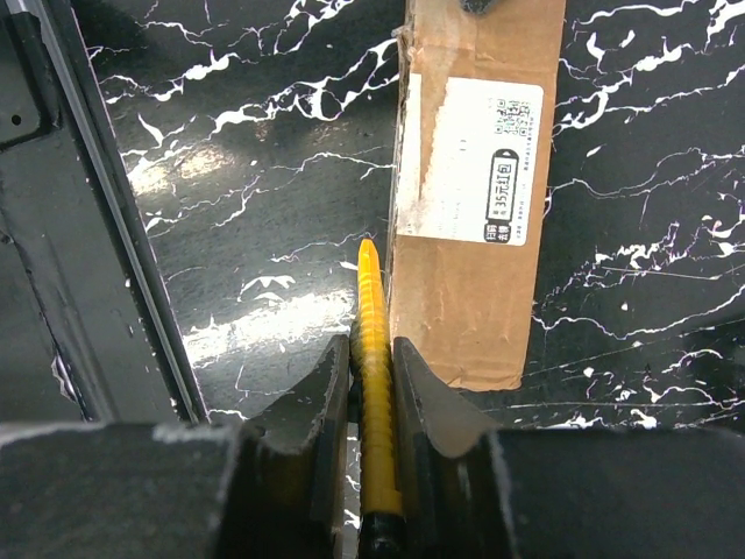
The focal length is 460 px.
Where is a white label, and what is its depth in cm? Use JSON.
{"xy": [474, 197], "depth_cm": 21.9}
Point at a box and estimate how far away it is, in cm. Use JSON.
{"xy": [477, 72], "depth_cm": 21.3}
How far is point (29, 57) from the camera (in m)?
0.28
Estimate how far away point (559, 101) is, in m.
0.28
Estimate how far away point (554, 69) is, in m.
0.21
